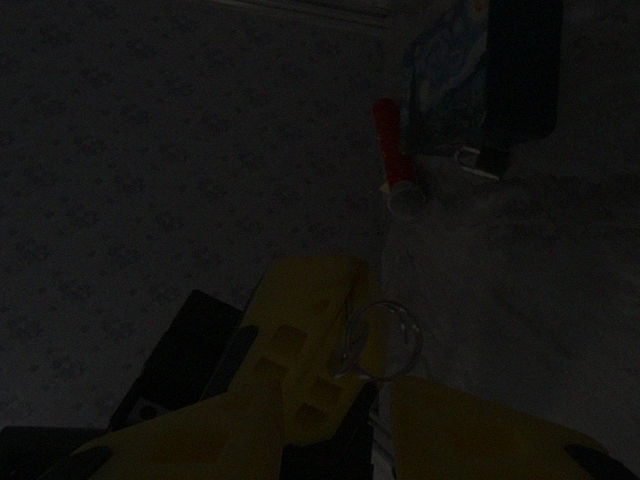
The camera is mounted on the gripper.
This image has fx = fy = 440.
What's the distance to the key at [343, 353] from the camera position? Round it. 14 cm.
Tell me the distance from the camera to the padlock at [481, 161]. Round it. 44 cm.
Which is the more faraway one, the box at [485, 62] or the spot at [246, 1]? The spot at [246, 1].
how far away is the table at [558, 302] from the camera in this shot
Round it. 37 cm.
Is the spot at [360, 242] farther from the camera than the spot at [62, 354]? Yes.
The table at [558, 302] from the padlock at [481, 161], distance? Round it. 16 cm.
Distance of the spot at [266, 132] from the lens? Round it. 79 cm.
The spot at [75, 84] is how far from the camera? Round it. 72 cm.
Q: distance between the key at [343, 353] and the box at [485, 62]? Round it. 31 cm.
